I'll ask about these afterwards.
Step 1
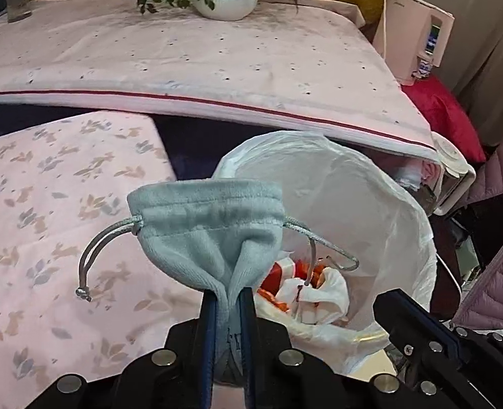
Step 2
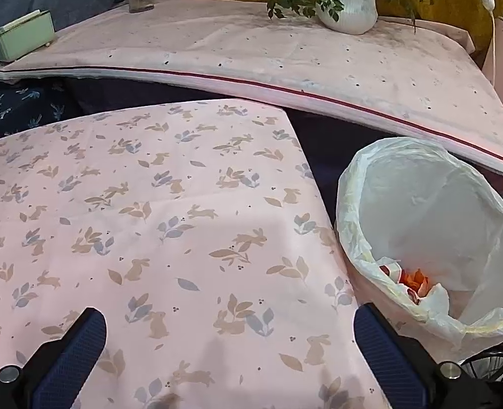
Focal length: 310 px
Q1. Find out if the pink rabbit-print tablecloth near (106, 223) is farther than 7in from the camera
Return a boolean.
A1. True

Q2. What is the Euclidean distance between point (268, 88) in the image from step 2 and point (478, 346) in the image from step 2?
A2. 16.8in

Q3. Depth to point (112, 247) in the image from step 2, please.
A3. 10.6in

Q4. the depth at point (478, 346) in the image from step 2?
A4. 8.3in

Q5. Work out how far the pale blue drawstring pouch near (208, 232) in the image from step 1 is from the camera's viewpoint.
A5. 5.0in

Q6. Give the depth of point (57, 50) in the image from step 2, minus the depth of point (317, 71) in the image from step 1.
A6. 5.2in

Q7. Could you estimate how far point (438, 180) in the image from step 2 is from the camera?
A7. 14.5in

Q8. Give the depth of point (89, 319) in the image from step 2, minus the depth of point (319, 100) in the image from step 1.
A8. -13.1in

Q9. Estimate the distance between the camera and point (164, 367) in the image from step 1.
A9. 2.8in

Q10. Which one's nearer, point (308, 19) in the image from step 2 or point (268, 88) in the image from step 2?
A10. Point (268, 88) in the image from step 2

